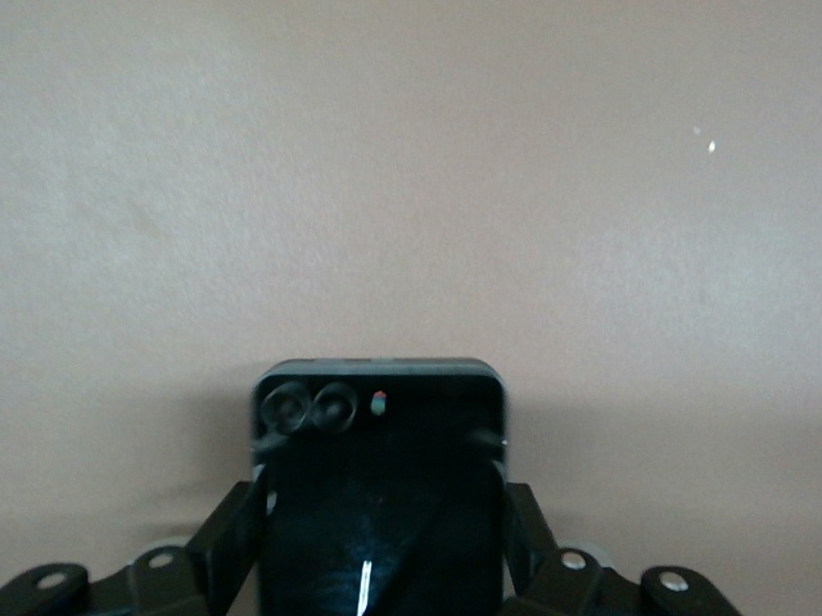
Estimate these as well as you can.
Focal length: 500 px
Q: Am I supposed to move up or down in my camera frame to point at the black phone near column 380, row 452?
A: Shift up, then it points at the black phone near column 380, row 452.
